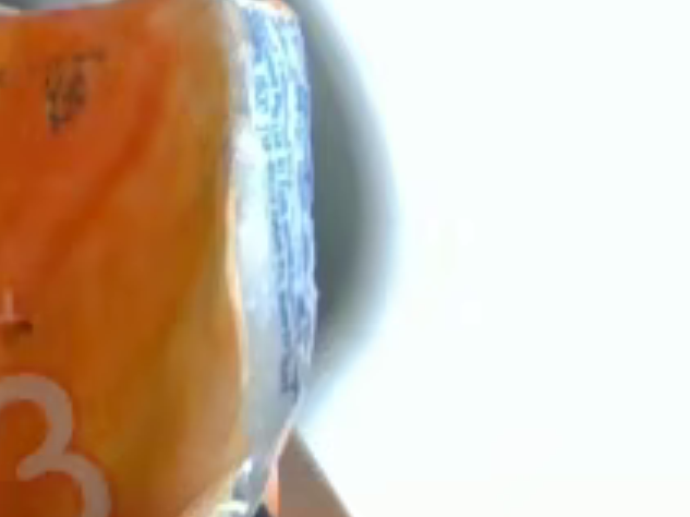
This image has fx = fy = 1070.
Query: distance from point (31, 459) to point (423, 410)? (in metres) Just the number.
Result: 0.591
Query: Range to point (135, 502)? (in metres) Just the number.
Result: 0.069
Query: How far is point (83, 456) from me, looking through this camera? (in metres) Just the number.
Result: 0.069
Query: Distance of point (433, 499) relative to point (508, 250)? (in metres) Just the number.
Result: 0.183
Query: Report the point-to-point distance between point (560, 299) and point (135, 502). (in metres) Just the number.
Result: 0.528
